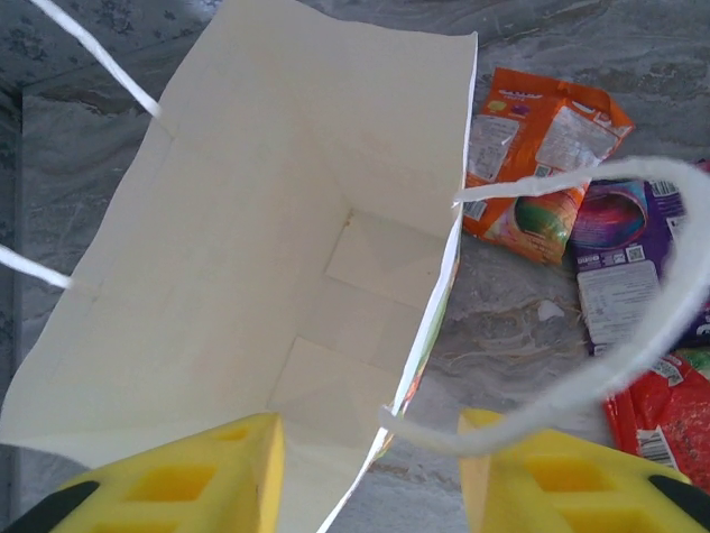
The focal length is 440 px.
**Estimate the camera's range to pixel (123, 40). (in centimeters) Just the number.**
54.7

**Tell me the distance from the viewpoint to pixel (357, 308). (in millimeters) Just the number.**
412

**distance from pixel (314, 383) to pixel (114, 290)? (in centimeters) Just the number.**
24.7

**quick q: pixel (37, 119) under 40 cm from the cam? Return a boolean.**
false

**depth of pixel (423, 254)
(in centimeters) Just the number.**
41.4

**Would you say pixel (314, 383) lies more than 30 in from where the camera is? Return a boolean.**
false

